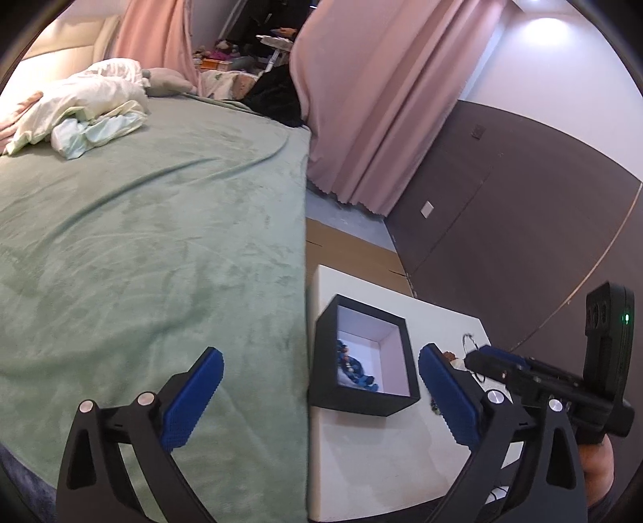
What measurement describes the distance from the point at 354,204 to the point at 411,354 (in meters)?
1.609

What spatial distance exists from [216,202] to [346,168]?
1.382 meters

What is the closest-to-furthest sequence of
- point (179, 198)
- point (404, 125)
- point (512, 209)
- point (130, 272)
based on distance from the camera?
point (130, 272) → point (179, 198) → point (512, 209) → point (404, 125)

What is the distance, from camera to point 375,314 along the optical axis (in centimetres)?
31.2

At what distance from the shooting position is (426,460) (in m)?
0.229

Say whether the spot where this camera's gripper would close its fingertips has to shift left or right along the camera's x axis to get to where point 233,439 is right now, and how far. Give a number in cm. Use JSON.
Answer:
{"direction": "left", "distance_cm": 8.2}

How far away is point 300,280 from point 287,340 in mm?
117

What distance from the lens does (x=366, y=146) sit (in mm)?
1467

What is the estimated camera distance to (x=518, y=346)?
67.3 centimetres

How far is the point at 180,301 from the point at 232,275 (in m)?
0.087

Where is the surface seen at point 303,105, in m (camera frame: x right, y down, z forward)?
(-0.110, -0.990, 1.211)

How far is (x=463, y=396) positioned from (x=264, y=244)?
1.229 feet

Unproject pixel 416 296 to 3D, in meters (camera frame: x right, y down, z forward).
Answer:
(0.532, 0.130, 1.330)

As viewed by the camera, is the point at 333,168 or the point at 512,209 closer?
the point at 512,209

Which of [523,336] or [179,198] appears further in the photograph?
[523,336]

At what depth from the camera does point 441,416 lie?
29.1 cm

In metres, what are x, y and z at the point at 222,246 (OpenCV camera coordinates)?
(-0.151, -0.042, 0.353)

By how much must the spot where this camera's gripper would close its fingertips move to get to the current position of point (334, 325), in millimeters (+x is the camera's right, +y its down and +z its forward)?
(13, 20, 128)

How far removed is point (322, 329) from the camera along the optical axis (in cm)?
28.8

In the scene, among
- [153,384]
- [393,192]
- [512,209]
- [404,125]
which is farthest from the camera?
[393,192]

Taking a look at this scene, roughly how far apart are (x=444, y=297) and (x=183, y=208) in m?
1.163

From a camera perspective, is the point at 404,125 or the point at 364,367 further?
the point at 404,125

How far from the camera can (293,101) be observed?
1184mm

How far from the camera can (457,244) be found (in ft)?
3.721

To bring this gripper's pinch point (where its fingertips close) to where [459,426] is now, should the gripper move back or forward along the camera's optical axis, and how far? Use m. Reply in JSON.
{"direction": "back", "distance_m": 0.064}

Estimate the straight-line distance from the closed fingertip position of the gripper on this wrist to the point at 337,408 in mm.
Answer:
157

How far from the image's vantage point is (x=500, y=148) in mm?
916
